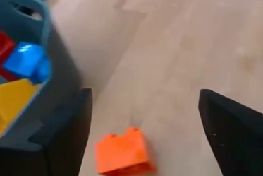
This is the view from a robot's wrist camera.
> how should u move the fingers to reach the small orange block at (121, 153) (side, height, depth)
left by 1.2 centimeters, down by 4.8 centimeters and forward by 2.1 centimeters
